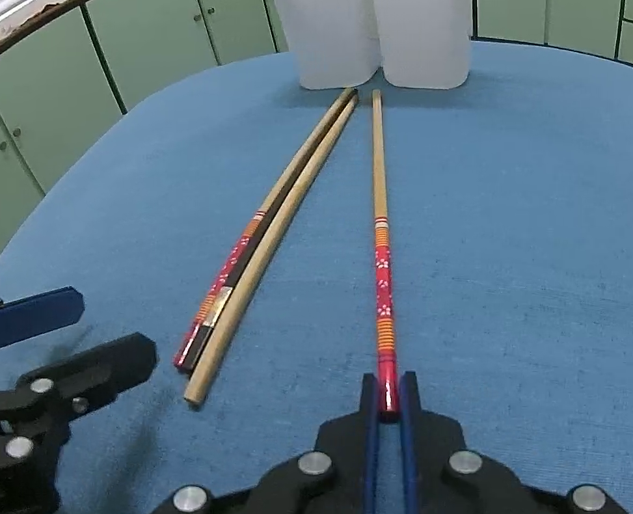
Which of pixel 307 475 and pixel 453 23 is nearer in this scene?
pixel 307 475

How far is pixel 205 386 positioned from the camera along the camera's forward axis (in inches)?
5.57

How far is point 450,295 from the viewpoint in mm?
145

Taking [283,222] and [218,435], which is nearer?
[218,435]

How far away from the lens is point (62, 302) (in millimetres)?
167

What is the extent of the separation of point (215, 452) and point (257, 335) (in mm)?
49

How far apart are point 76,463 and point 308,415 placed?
0.11m

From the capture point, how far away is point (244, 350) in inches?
5.98

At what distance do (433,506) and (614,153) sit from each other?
0.23 meters

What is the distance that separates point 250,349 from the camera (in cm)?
15.2

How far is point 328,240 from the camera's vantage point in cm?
18.3

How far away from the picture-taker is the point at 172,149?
0.999 feet

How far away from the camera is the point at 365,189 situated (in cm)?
20.3

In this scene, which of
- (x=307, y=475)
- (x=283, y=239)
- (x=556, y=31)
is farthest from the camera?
(x=556, y=31)

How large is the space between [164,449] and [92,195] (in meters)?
0.24

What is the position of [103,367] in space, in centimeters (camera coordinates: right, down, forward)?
(-7.1, 3.4, 11.4)

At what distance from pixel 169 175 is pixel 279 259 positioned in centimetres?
14.1

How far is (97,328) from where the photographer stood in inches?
7.22

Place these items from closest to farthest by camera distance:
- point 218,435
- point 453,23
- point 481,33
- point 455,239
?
1. point 218,435
2. point 455,239
3. point 453,23
4. point 481,33

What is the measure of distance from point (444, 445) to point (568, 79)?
12.59 inches

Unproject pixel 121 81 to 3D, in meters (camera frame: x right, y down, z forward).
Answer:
(-0.742, -0.649, 1.251)

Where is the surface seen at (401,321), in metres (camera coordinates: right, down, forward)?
(0.031, 0.024, 0.143)

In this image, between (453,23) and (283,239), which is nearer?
(283,239)
